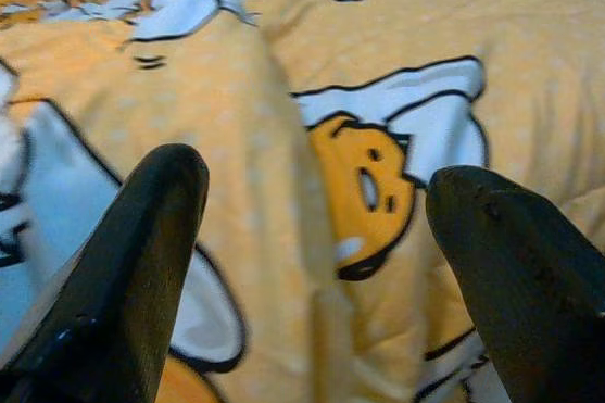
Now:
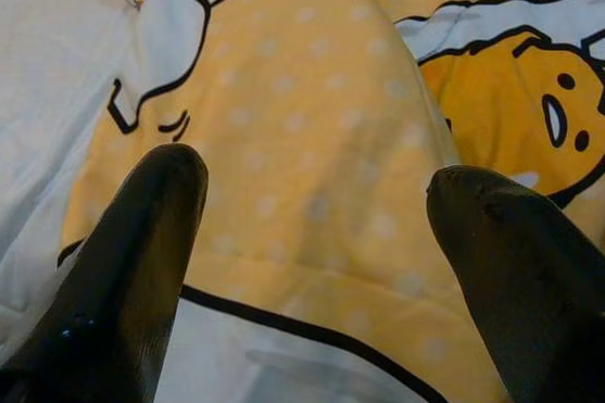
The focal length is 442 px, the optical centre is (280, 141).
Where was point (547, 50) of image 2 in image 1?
[358, 129]
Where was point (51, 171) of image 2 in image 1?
out of view
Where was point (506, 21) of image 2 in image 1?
[326, 107]
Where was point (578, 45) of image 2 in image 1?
[381, 123]
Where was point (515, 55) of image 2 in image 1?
[333, 136]
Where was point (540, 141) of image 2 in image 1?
[359, 208]
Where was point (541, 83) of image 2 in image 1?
[355, 158]
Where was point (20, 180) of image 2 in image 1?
out of view
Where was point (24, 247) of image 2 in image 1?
out of view
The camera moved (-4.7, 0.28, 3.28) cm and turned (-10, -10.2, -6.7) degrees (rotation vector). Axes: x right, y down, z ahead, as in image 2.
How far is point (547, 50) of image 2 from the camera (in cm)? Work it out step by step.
In image 1: (358, 129)
Lens distortion: small
With the camera's turn undone = (358, 129) rotated by (10, 10.2, 6.7) degrees = (451, 63)
Shift in x = 451 - 547 = -96 px
Pixels from centre = 451 - 280 = 171 px
Depth = (focal length * move right - pixels from centre * move ahead) / shift = (442 * (-4.7) - 171 * 3.28) / (-96) = (-2077.4 - 560.88) / (-96) = -2638.28 / (-96) = 27.5 cm
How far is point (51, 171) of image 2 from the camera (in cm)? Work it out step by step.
In image 1: out of view, so can't triangulate
Depth by eye ~ 28.6 cm
